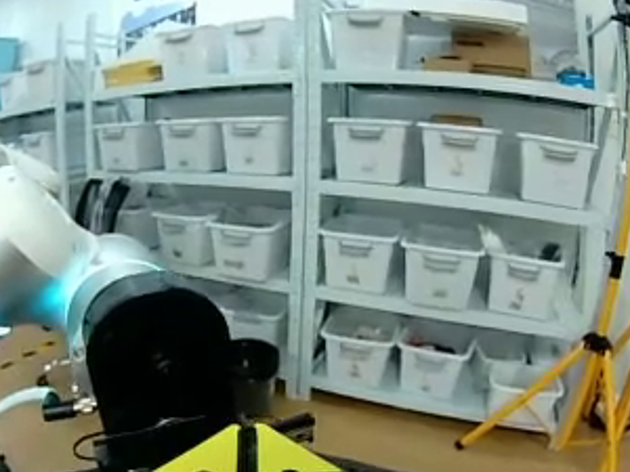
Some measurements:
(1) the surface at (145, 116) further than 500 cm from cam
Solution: no
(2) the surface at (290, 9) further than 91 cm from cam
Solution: yes
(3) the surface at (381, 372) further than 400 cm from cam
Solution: no
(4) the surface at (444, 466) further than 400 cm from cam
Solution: no
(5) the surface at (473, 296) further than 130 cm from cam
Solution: yes
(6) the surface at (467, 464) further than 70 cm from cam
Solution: yes
